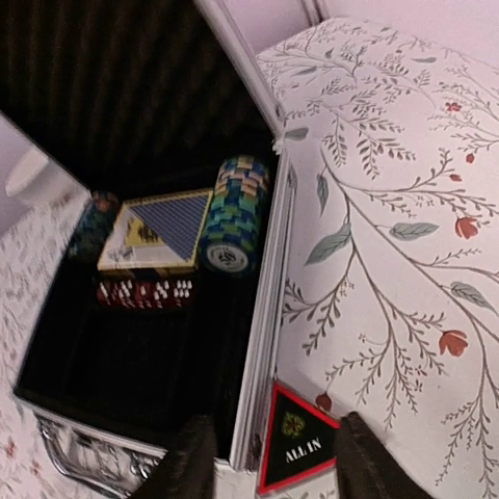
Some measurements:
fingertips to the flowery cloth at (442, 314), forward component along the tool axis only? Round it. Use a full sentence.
Along where the gripper points, the separation between its tips and the flowery cloth at (442, 314) is 8 cm.
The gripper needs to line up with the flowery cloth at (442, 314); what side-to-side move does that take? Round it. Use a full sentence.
The sideways correction needed to align the end effector with the flowery cloth at (442, 314) is 9 cm to the right.
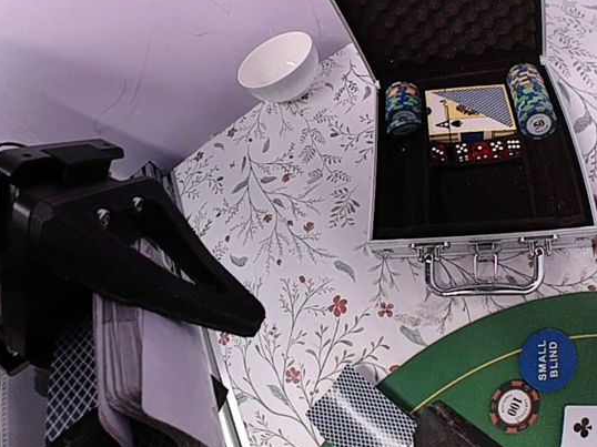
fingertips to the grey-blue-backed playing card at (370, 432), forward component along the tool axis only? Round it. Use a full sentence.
Along where the gripper points, the separation between its tips and the grey-blue-backed playing card at (370, 432) is 11 cm.
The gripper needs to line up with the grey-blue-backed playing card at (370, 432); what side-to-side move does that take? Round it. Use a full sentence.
The sideways correction needed to align the end effector with the grey-blue-backed playing card at (370, 432) is 9 cm to the right.
